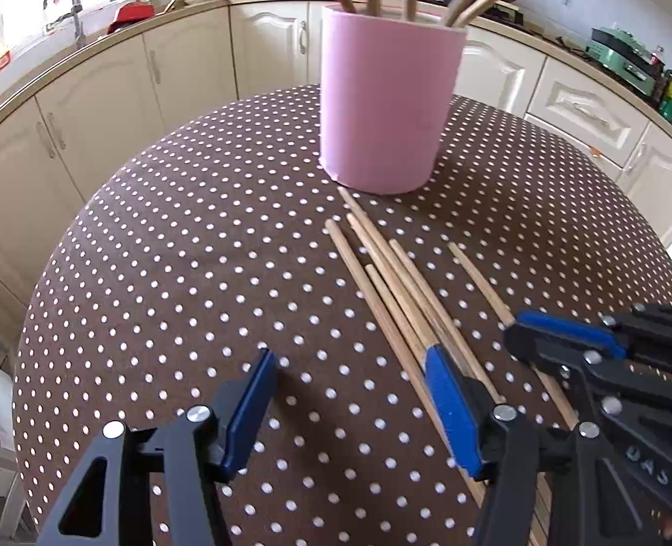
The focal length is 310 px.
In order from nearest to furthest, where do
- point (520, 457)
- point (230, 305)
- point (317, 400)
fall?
1. point (520, 457)
2. point (317, 400)
3. point (230, 305)

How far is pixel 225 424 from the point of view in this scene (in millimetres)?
73

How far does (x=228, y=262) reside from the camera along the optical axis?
171mm

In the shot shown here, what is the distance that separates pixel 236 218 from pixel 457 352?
0.155 metres

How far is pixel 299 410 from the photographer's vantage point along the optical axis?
126 millimetres

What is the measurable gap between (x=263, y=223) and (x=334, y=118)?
0.081 metres

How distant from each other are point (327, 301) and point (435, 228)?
0.288ft

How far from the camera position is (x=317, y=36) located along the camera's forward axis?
929 millimetres

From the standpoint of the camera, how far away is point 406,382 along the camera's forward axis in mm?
135

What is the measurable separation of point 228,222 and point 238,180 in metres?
0.044

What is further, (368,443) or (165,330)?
(165,330)

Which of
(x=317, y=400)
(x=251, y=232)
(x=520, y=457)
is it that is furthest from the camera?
(x=251, y=232)

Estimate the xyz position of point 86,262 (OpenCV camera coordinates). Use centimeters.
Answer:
(-18.0, -0.8, 16.7)

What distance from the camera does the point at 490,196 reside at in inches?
8.50

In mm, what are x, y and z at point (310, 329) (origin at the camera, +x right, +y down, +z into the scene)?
(-13, 28, 149)

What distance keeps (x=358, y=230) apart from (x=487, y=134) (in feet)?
0.703

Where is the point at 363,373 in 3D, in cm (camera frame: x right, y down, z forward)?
(1.3, 4.7, 13.7)

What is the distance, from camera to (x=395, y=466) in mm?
112

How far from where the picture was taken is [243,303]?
0.513 feet

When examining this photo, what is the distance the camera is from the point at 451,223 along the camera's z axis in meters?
0.196

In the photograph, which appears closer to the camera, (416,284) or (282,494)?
(282,494)

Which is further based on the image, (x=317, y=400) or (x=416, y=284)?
(x=416, y=284)

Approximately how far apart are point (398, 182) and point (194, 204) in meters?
0.144
